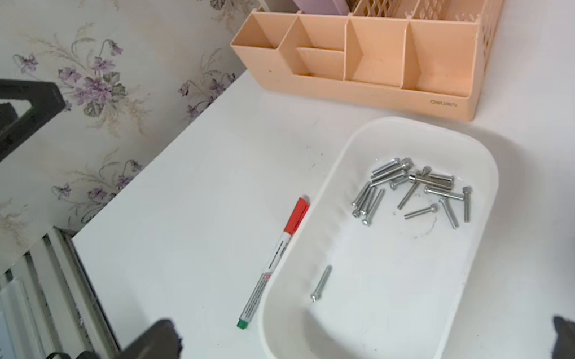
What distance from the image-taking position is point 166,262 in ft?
1.71

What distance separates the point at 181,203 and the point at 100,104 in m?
0.20

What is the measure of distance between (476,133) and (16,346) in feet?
1.99

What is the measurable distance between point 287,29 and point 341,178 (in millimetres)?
239

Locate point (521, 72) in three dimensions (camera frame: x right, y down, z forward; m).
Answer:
(0.293, -0.123, 0.420)

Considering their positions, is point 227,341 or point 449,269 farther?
point 227,341

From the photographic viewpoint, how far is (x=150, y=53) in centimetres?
61.4

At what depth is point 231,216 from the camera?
510mm

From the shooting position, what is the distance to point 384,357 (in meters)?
0.36

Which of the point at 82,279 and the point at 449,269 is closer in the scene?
the point at 449,269

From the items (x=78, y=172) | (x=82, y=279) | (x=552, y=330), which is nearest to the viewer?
(x=552, y=330)

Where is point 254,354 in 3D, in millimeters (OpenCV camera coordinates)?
(-28, 160, 418)

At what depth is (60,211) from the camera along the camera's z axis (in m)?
0.65

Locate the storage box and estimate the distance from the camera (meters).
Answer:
(389,333), 0.365 meters

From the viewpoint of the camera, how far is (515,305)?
32.5 cm

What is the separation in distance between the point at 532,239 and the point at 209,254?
362 millimetres

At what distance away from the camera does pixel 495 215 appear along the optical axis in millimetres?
365

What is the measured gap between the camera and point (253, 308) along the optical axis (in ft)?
1.44
